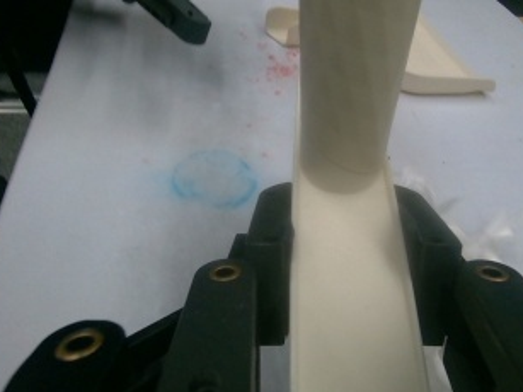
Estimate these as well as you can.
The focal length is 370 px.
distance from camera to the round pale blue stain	0.215 m
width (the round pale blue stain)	0.047 m
